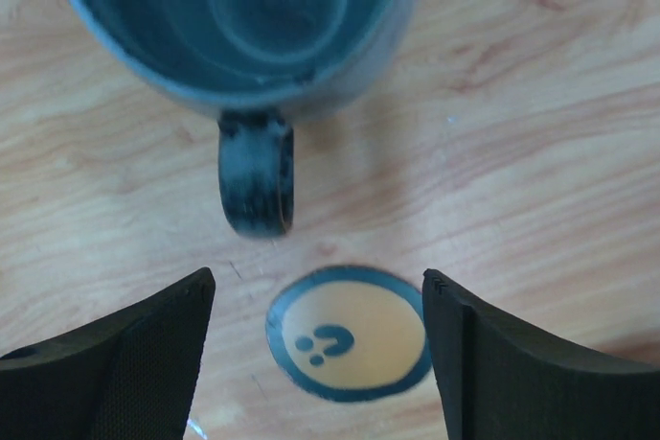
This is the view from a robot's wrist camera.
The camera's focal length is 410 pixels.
[request] How much approach distance remains between the fingertips and the dark grey glazed ceramic mug?
[reply] 3.2 inches.
[request] How far do I shift left or right to line up with the dark grey glazed ceramic mug?
[reply] Left 0.9 inches.
